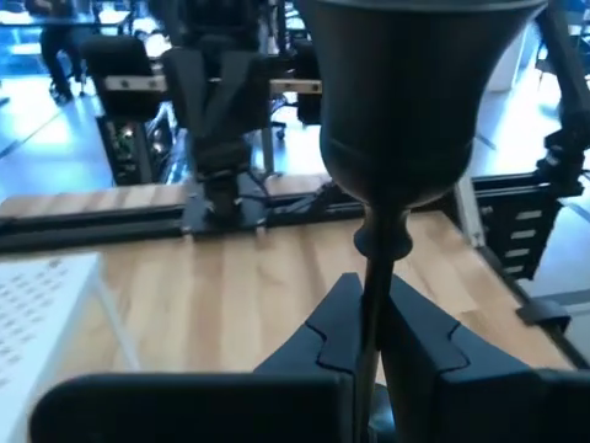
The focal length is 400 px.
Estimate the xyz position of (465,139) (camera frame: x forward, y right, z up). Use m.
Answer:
(0.072, 0.032, 0.015)

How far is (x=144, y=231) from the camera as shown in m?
0.64

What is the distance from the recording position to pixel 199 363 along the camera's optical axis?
438mm

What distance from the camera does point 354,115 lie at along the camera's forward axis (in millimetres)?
70

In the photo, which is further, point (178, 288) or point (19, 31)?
point (19, 31)

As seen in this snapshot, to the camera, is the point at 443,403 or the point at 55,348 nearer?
the point at 443,403

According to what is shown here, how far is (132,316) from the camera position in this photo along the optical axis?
504 millimetres

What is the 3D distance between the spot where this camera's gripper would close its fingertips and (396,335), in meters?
0.03

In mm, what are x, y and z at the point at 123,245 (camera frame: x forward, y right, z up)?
(639, -262, -37)

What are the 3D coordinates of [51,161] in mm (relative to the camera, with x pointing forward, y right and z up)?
(3067, -1763, 433)

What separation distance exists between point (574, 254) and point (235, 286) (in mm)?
1993

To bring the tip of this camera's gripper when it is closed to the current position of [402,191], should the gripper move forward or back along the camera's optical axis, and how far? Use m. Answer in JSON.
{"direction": "back", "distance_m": 0.034}

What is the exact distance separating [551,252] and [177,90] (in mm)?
2124

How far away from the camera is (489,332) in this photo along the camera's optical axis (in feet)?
1.45

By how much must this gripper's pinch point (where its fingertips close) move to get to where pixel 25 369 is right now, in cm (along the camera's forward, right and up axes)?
(14.3, -18.1, -6.8)

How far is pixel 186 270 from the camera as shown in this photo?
0.58 metres

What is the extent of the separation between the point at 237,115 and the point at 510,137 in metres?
3.38

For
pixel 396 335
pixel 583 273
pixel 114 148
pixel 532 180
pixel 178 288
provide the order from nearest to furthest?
pixel 396 335, pixel 178 288, pixel 532 180, pixel 583 273, pixel 114 148

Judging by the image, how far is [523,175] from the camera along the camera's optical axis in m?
0.73

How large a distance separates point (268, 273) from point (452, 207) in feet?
1.09

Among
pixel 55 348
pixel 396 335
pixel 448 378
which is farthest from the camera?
pixel 55 348

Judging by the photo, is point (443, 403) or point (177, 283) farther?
point (177, 283)

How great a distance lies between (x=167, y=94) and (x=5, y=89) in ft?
16.94

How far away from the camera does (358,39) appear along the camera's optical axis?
0.06m

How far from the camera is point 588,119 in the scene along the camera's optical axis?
0.61 metres

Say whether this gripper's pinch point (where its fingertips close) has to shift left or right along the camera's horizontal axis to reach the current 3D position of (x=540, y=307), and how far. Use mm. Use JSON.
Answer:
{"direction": "right", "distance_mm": 280}

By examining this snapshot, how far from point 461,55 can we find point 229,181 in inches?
22.56
